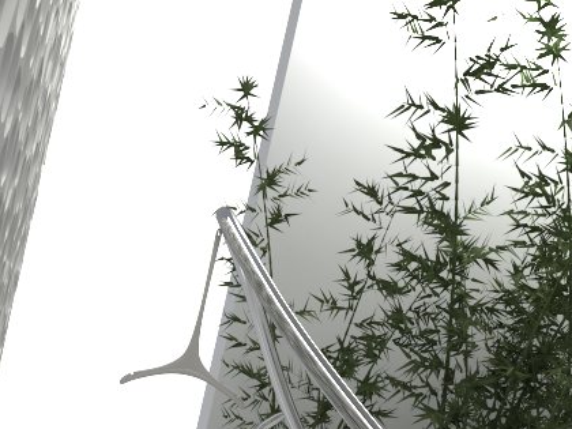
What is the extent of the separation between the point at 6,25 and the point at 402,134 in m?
5.43

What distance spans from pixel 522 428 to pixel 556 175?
167 cm

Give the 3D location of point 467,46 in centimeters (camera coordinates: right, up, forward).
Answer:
(111, 102, 746)

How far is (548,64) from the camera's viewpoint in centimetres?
755

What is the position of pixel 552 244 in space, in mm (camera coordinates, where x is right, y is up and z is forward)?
(1538, -172, 6923)

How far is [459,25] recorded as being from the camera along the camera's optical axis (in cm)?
746

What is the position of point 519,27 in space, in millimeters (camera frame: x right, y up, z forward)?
(1444, 1146, 7528)

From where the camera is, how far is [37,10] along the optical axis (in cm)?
268

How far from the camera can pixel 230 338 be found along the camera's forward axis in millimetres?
6828

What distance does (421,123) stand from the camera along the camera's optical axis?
291 inches

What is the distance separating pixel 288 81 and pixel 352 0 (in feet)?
2.05

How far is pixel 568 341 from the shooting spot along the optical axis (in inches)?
268

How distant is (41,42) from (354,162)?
168 inches

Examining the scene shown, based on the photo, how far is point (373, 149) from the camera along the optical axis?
7333 mm

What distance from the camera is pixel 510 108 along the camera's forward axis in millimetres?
7497

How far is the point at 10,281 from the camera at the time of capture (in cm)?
441
